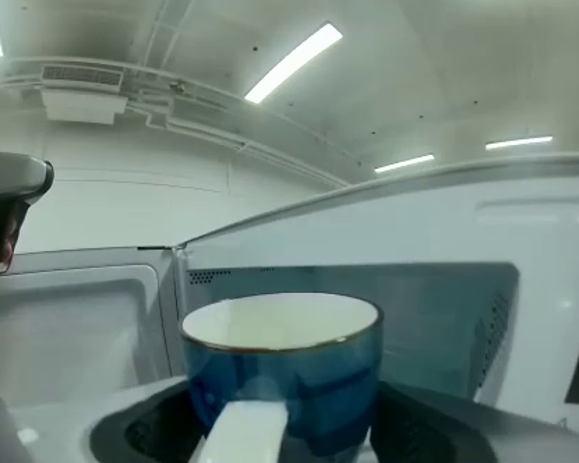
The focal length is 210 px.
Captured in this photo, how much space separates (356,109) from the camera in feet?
12.856

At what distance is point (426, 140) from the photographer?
4639mm

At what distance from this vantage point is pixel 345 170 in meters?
5.941

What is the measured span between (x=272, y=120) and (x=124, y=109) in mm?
2689

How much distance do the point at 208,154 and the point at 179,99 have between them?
3.166 ft

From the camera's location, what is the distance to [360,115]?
4089mm

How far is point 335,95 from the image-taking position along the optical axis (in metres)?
3.565

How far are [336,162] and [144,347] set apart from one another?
6072 mm

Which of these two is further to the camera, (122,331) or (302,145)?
(302,145)

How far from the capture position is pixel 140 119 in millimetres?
2683

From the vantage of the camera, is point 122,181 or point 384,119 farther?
point 384,119

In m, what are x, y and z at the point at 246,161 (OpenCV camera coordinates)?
(-0.787, -1.322, 3.892)

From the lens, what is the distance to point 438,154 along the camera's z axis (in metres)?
4.555

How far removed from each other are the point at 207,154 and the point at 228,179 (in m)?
0.542

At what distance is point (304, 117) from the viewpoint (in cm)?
423.3

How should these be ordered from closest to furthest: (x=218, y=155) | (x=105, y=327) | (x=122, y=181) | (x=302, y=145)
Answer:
(x=105, y=327) < (x=122, y=181) < (x=218, y=155) < (x=302, y=145)

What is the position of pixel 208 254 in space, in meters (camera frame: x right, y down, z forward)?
(-0.085, 0.022, 0.212)
